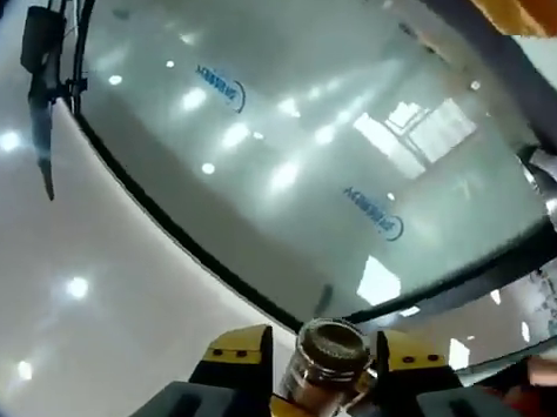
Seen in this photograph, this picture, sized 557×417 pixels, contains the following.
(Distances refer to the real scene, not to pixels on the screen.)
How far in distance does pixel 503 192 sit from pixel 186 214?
142.6 cm

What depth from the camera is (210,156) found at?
959 mm

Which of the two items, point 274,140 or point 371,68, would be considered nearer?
point 371,68

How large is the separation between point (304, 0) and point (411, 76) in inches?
13.67

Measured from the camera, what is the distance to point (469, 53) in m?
0.37

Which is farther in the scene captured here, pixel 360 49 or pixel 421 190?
pixel 421 190

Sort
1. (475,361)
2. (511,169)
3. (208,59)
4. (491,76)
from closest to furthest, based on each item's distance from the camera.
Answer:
(491,76)
(511,169)
(208,59)
(475,361)

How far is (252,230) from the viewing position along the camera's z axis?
3.616ft

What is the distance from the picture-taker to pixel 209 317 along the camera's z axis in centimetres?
136.7

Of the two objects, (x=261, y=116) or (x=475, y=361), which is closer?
(x=261, y=116)

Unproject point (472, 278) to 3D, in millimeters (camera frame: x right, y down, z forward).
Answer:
(655, 248, 635)

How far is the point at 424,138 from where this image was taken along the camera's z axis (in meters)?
0.55

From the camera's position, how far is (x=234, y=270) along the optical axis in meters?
1.42

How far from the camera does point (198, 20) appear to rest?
634 millimetres

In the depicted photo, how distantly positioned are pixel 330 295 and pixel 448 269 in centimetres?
56.8

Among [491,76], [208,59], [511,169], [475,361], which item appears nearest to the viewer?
[491,76]

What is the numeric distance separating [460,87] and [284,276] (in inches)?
42.35

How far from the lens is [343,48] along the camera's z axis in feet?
1.70

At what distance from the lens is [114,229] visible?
4.407ft

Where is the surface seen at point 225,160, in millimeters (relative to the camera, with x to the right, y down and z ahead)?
(-209, -183, 932)

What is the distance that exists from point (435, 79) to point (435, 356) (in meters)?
0.62

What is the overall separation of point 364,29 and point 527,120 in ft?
1.52

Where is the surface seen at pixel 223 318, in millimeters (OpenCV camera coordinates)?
(-358, 666, 1399)
